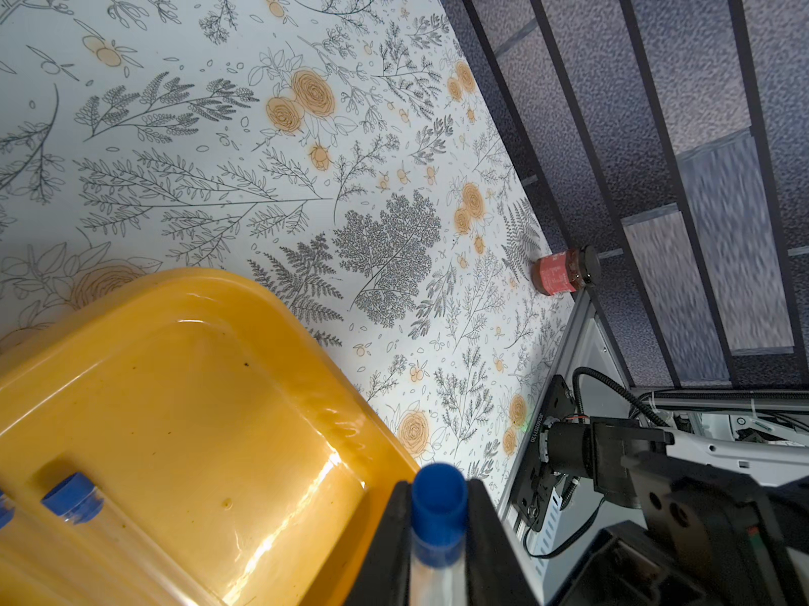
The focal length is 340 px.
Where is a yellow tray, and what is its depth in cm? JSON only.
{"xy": [177, 392], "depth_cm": 20.3}
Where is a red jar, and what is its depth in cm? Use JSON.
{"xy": [565, 272], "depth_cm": 47.6}
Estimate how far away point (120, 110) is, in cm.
20.6
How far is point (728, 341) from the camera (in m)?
0.59
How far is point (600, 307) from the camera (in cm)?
67.6
